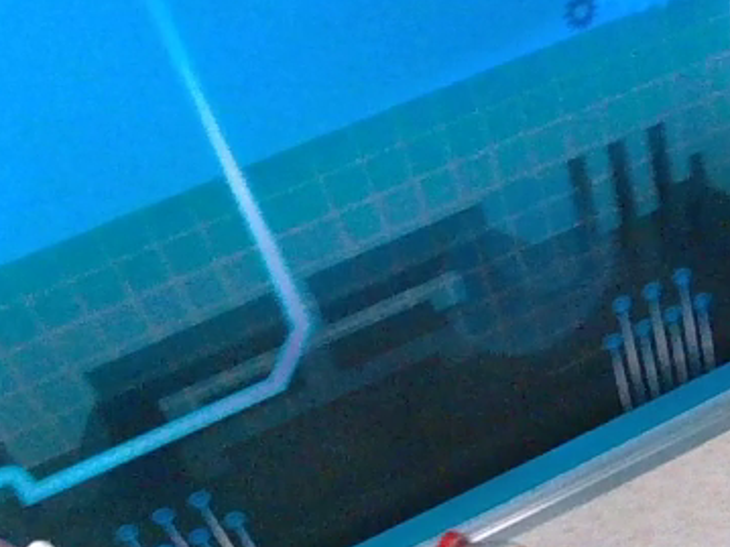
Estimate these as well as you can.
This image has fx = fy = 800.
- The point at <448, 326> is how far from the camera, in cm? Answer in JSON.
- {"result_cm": 76.3}
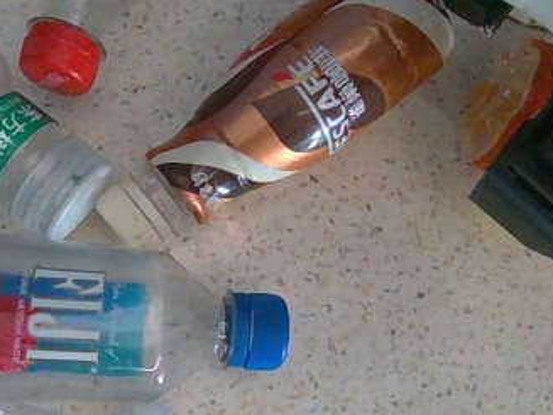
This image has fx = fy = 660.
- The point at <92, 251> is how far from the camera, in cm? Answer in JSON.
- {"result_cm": 23.4}
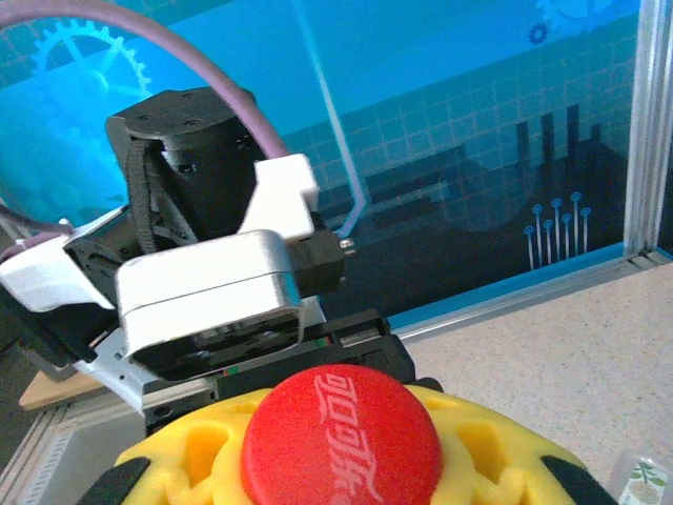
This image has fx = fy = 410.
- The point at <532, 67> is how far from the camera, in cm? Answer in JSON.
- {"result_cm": 62.8}
